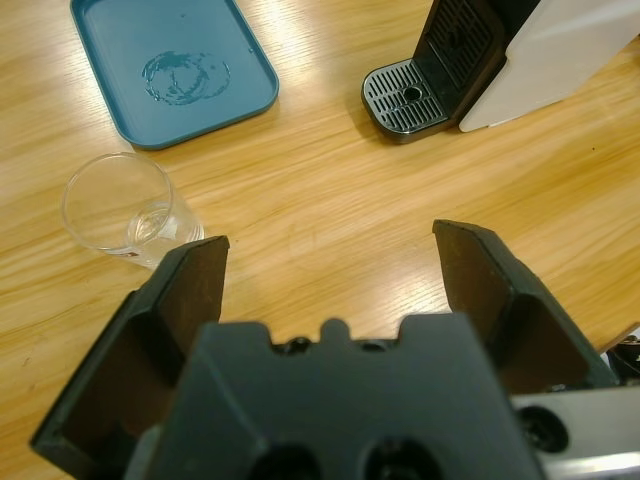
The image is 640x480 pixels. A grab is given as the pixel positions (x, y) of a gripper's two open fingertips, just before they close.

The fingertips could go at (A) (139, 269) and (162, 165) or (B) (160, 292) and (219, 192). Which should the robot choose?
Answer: A

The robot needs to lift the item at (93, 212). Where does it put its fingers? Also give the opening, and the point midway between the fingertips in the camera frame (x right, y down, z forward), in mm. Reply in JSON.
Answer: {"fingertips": [[84, 258], [157, 160]], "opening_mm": 90, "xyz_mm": [-154, -39, 223]}

